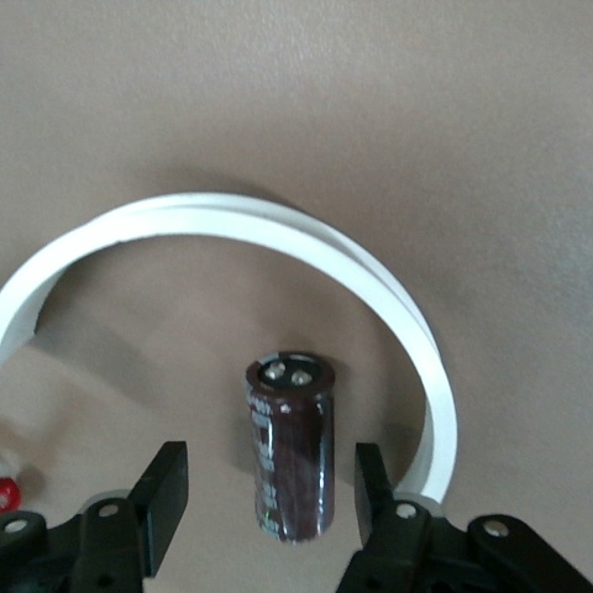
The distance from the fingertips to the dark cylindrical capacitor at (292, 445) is 2.3 centimeters.
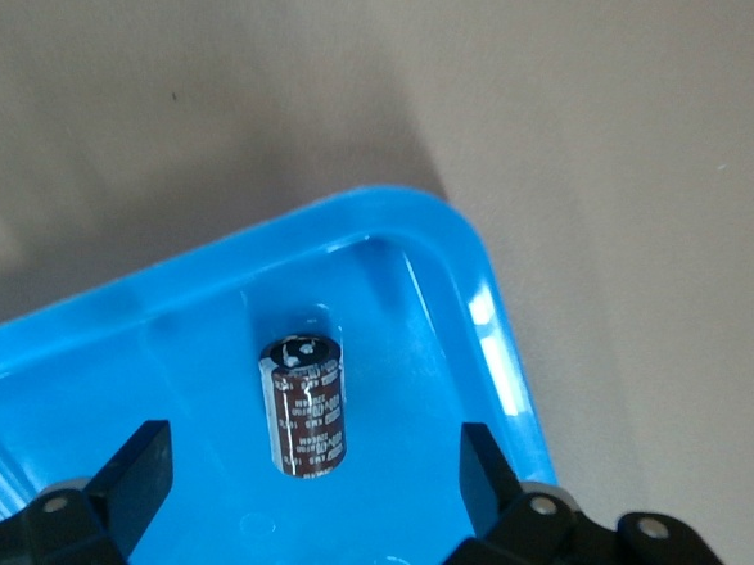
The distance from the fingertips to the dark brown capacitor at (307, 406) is 1.6 centimeters.
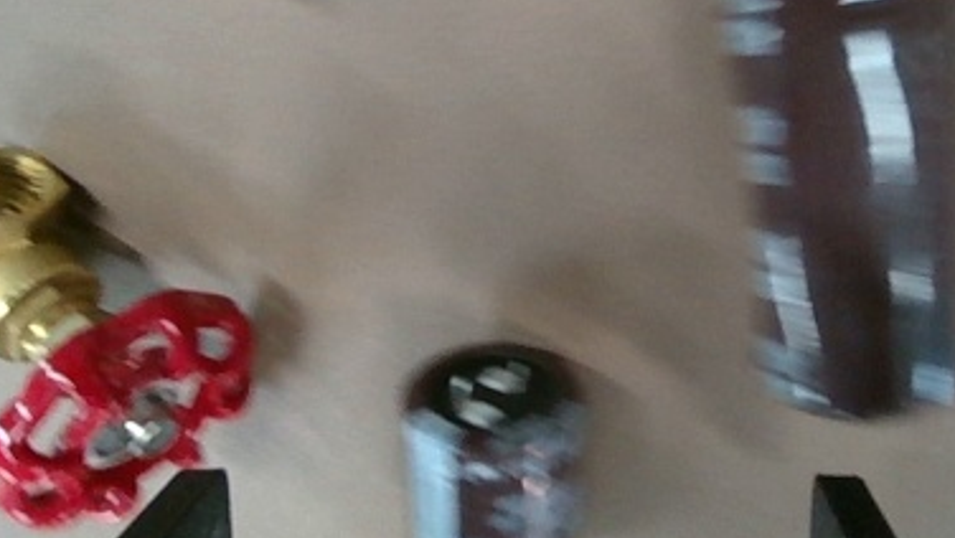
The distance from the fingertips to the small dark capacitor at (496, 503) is 0.9 centimeters.
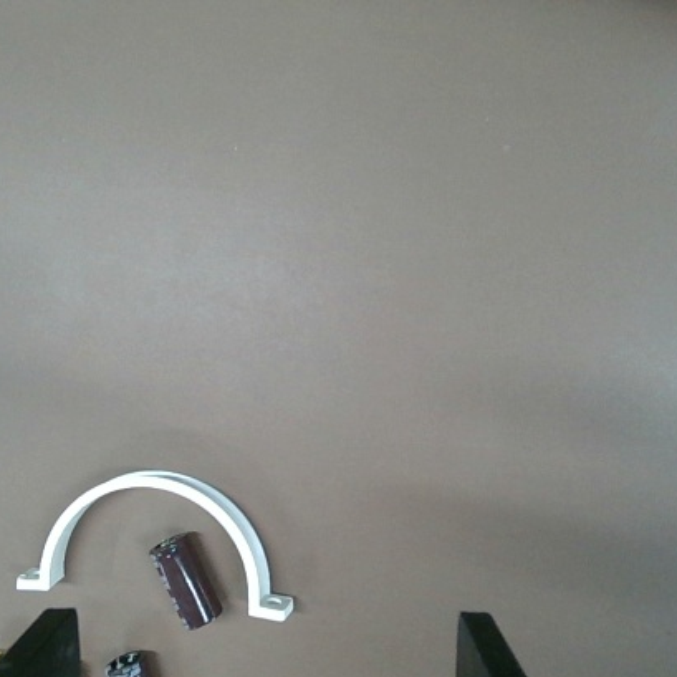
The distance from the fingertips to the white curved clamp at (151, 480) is 29.5 centimeters.
